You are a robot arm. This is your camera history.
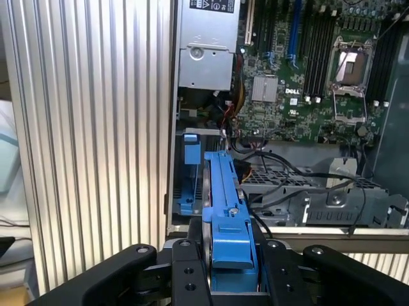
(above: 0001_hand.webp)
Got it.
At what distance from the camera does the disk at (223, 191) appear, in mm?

166

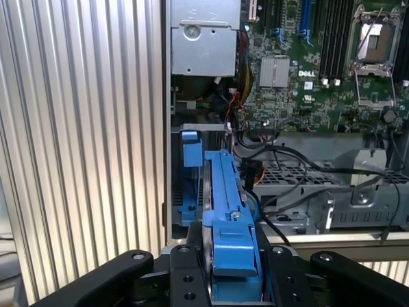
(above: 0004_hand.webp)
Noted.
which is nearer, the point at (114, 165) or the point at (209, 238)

point at (209, 238)

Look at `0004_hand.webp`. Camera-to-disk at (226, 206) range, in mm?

149

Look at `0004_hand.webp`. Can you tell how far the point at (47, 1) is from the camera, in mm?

389

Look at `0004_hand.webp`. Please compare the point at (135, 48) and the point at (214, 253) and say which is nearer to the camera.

point at (214, 253)

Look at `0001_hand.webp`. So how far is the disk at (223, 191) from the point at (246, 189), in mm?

258

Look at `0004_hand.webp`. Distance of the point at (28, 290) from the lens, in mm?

515

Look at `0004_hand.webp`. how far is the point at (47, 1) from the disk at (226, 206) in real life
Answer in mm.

421

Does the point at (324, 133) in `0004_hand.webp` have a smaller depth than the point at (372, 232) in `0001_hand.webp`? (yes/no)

no

